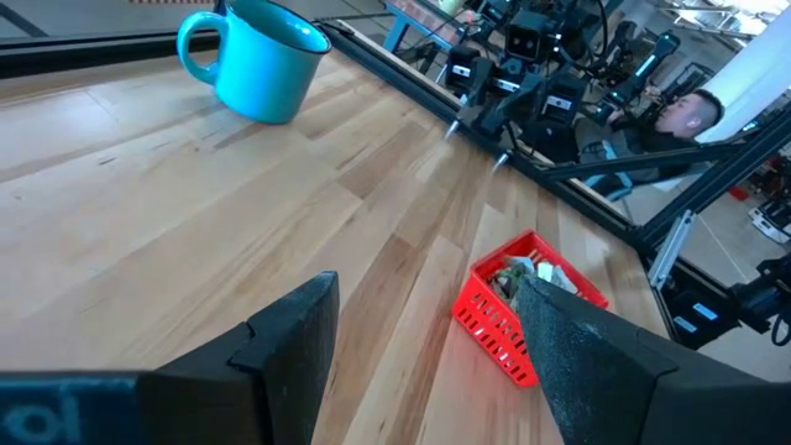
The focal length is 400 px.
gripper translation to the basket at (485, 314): 6.3 cm right, 13.2 cm down, 19.9 cm forward
